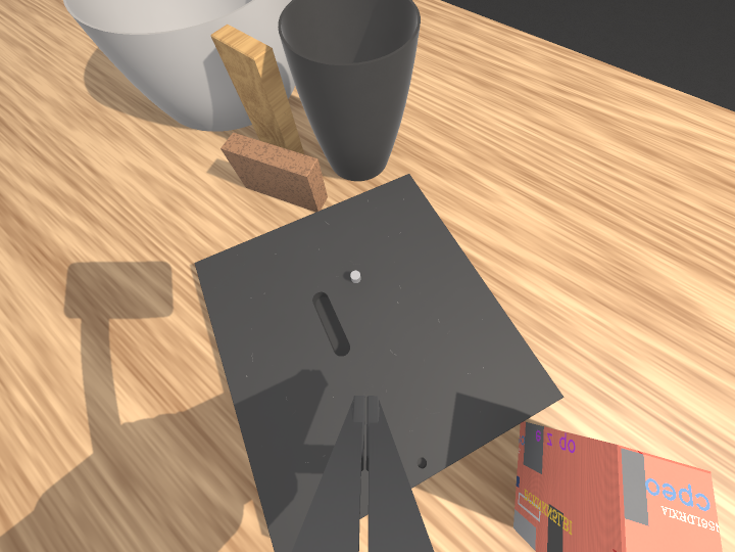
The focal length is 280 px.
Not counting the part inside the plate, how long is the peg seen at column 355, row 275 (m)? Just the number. 0.007
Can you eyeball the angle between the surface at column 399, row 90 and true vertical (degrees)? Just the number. 5
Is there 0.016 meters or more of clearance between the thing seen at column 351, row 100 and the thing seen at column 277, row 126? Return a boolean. false
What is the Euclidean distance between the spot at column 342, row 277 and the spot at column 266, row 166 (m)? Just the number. 0.100
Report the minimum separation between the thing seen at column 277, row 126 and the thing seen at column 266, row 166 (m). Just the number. 0.021
